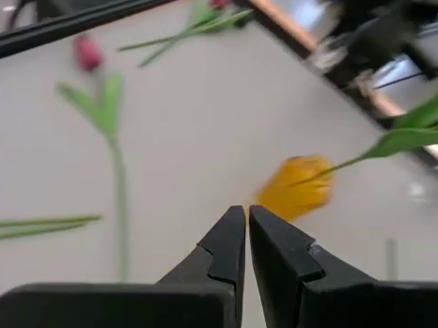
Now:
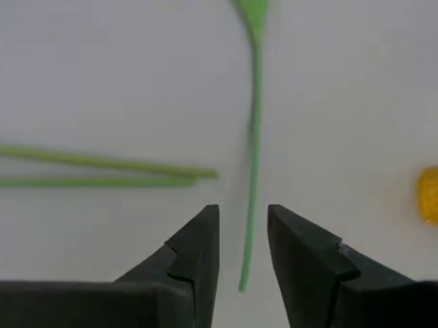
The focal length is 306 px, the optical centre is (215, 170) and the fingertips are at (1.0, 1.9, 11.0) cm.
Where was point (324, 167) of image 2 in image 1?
[181, 201]
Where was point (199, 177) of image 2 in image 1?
[88, 220]
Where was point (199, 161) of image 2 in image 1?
[86, 211]
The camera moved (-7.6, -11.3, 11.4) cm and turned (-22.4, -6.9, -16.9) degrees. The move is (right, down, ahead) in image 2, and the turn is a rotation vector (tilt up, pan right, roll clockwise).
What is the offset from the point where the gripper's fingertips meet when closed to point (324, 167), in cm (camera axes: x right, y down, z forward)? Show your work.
In image 1: (181, 201)
Lens distortion: small
With the camera's turn undone = (181, 201) rotated by (22.4, 6.9, 16.9) degrees = (228, 74)
Parallax in x = 228 − 324 = -96 px
Pixels from centre = 228 − 215 = 13 px
Depth = (focal length × move right − pixels from centre × move ahead) / parallax = (306 × (-7.6) − 13 × 11.4) / (-96) = (-2325.6 − 148.2) / (-96) = -2473.8 / (-96) = 25.8 cm
Right of the camera = (x − centre x) × depth / focal length = (324 − 215) × 25.8 / 306 = 9.2 cm
Down from the camera = (y − centre y) × depth / focal length = (167 − 170) × 25.8 / 306 = -0.3 cm
Offset = (right, down, depth) − fingertips = (9.2, -0.3, 25.8) − (1.0, 1.9, 11.0) = (8.2, -2.2, 14.8) cm
Would closing now pinch that exact spot? no
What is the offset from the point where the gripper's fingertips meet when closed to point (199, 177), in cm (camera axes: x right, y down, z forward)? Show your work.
In image 1: (88, 220)
Lens distortion: small
With the camera's turn undone = (88, 220) rotated by (22.4, 6.9, 16.9) degrees = (134, 67)
Parallax in y = 67 − 177 = -110 px
Pixels from centre = 67 − 170 = -103 px
Depth = (focal length × move down − pixels from centre × move ahead) / parallax = (306 × (-11.3) − (-103) × 11.4) / (-110) = (-3457.8 − (-1174.2)) / (-110) = -2283.6 / (-110) = 20.8 cm
Right of the camera = (x − centre x) × depth / focal length = (199 − 215) × 20.8 / 306 = -1.1 cm
Down from the camera = (y − centre y) × depth / focal length = (177 − 170) × 20.8 / 306 = 0.5 cm
Offset = (right, down, depth) − fingertips = (-1.1, 0.5, 20.8) − (1.0, 1.9, 11.0) = (-2.1, -1.4, 9.8) cm
Would closing now pinch that exact spot? no
